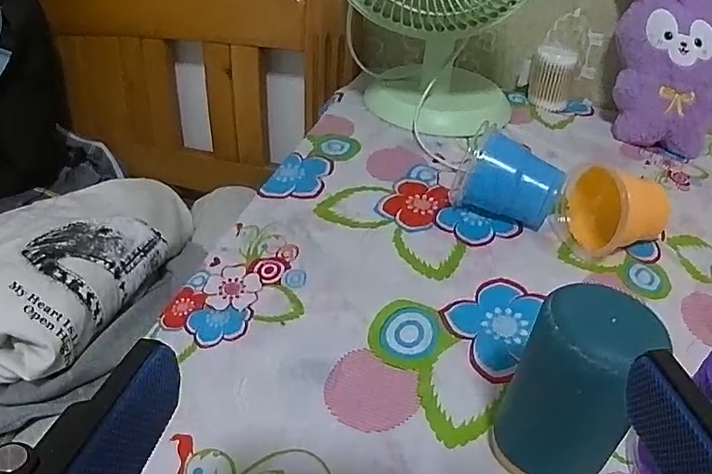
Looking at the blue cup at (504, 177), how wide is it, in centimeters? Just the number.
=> 7.8
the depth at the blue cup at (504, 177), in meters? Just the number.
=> 0.423
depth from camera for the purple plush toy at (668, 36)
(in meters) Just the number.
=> 0.552
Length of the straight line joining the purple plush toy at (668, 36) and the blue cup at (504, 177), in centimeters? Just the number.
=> 31.3
